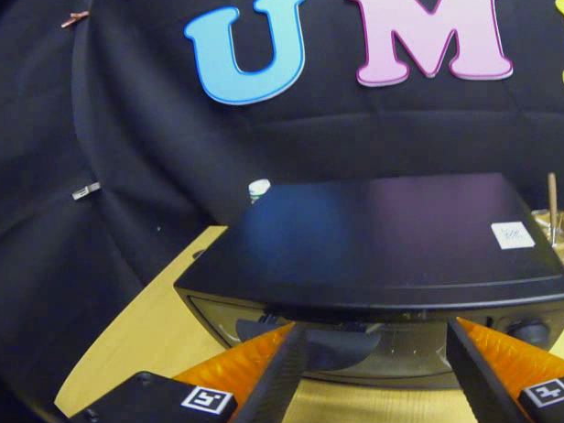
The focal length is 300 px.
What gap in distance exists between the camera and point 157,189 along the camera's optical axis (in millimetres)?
842

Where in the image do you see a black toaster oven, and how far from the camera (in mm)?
[379,248], 227 mm

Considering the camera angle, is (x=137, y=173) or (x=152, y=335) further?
(x=137, y=173)

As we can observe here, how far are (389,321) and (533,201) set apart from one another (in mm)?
781

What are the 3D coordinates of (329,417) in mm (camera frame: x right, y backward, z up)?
(26, -244, -250)

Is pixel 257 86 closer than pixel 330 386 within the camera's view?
No

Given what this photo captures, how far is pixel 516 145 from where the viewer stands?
1.887 ft

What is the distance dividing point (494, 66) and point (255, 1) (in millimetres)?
644

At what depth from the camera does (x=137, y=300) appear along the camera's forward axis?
22.06 inches

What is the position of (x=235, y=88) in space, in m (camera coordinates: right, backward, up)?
(-0.145, -0.741, 0.367)

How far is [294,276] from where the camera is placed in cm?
22.8

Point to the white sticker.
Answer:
[512, 233]

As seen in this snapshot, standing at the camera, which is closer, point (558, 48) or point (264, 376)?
point (264, 376)

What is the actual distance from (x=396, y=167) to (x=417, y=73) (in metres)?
0.281

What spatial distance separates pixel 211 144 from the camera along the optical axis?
0.837 meters

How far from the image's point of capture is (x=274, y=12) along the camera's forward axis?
607mm

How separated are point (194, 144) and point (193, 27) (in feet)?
1.306

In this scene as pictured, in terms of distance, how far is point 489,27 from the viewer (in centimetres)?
45.4

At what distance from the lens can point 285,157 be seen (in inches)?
31.42
